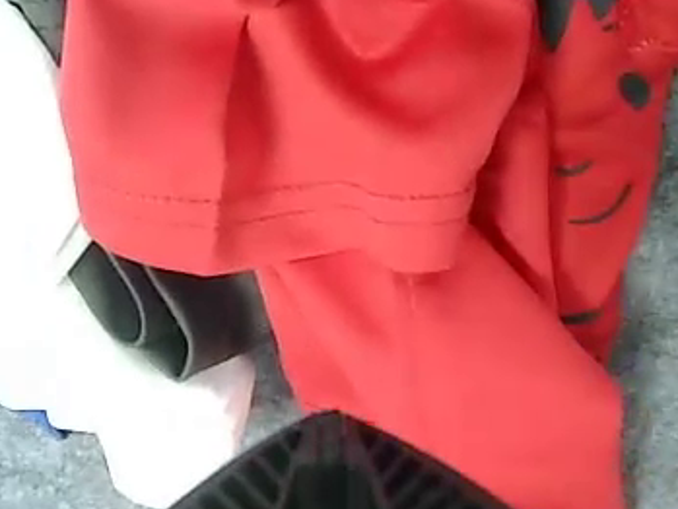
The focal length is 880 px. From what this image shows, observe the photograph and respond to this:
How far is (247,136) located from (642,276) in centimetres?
11.5

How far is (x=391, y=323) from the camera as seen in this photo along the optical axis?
0.20 metres

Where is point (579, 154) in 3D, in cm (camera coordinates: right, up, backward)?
(6.1, 2.5, -21.9)

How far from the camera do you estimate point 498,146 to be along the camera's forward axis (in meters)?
0.21

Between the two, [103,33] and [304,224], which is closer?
[103,33]

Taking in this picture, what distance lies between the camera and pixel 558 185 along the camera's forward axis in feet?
0.73

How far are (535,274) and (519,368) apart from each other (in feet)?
0.09

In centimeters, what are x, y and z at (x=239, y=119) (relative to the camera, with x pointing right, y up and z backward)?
(-2.1, 2.9, -19.3)

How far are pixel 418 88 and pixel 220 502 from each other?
112 mm

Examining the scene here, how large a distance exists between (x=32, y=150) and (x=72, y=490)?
118 millimetres

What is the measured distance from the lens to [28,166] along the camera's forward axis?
20.3 cm

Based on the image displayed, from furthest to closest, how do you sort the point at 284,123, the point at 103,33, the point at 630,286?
the point at 630,286
the point at 284,123
the point at 103,33

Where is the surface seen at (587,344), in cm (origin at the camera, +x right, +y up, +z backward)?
(6.4, -2.3, -22.2)

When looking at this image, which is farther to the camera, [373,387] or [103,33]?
[373,387]

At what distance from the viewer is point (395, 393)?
20.1 centimetres

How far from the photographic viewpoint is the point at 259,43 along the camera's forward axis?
0.20m

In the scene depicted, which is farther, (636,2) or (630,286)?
(630,286)

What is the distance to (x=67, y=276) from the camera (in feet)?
0.70

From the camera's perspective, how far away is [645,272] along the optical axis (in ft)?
0.77

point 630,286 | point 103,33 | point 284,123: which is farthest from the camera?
point 630,286

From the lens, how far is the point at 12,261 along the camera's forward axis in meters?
0.21

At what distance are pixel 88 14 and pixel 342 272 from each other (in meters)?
0.08

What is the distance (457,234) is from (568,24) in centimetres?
6.4
